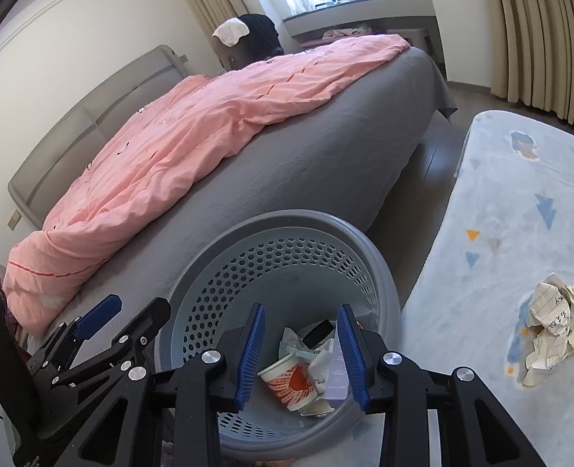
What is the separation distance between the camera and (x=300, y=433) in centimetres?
13.4

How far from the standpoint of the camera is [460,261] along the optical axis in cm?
18.9

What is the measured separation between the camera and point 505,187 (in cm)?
21.1

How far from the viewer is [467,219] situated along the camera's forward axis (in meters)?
0.211

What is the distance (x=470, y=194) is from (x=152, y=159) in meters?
0.516

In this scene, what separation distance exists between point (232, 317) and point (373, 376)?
31.7 cm

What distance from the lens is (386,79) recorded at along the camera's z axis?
20.63 inches

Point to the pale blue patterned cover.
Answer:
(524, 203)

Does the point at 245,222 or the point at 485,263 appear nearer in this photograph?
the point at 485,263

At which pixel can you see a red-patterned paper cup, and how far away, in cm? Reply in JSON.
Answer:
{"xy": [290, 382], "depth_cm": 33.2}

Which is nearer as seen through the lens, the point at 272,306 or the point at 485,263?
the point at 485,263

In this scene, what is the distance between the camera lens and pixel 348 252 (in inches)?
9.98

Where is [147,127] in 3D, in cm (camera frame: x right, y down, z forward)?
(-83.2, -64.0, 122.7)

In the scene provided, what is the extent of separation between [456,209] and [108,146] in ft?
6.651

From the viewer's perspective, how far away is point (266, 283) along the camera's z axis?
0.372m

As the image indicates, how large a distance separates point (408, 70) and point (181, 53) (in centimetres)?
236.1

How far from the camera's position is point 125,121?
1594 millimetres

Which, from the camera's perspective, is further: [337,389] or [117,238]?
[117,238]

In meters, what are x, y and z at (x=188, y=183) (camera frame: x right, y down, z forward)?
(-0.161, -0.083, 0.381)

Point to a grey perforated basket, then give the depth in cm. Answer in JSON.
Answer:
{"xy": [300, 215], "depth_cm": 28.1}
